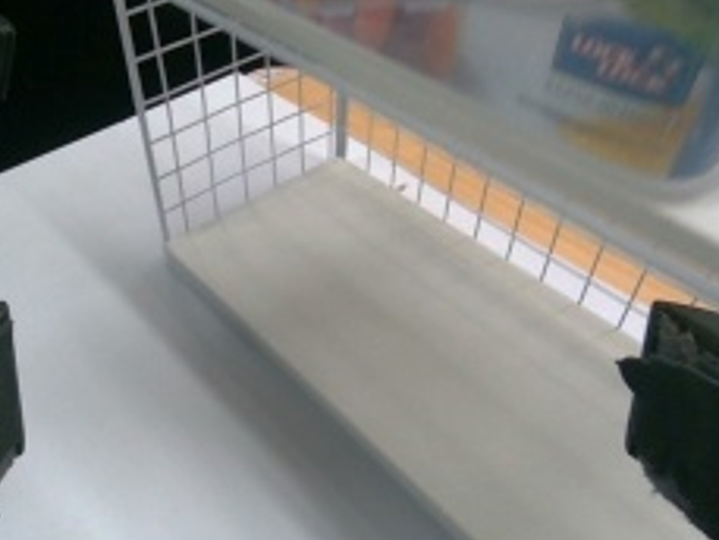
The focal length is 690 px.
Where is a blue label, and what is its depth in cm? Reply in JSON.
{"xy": [629, 58], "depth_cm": 14.8}
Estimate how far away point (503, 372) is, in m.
0.357
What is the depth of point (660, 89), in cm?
14.6
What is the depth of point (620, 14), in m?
0.146
